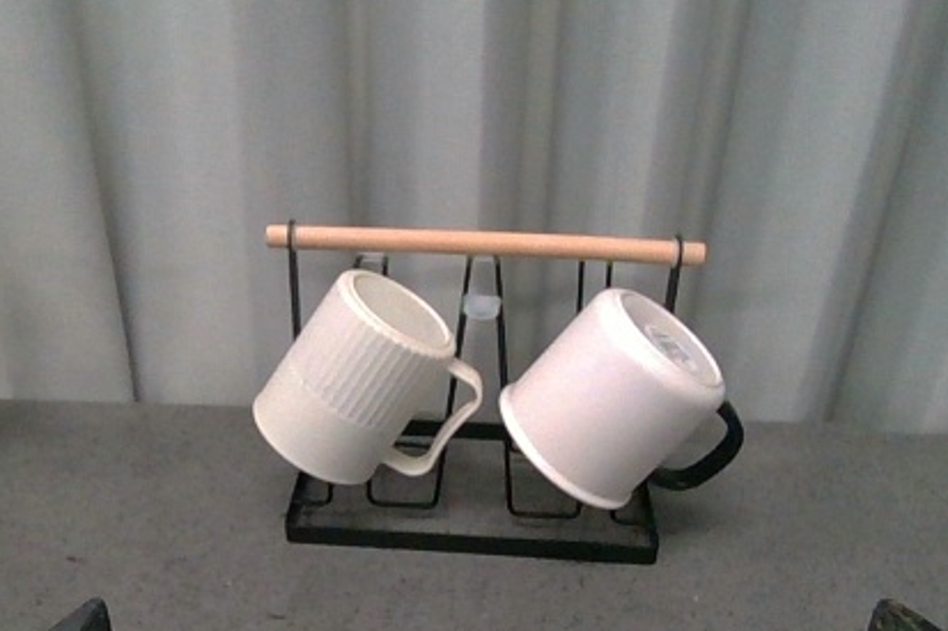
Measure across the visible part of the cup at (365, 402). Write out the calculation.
Physical size ~ 11.7 cm
Edge pixels: (314, 476), (432, 307)
Apparent size = sqrt((432 - 314)**2 + (476 - 307)**2) = 206 px
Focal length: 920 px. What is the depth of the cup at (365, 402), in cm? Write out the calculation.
Distance = focal length * physical size / apparent size = 920 * 11.7 / 206 = 52.3 cm
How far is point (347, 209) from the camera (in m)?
0.64
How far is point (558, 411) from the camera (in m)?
0.48
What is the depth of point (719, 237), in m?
0.66
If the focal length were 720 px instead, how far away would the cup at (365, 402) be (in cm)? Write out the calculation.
Distance = focal length * physical size / apparent size = 720 * 11.7 / 206 = 40.9 cm
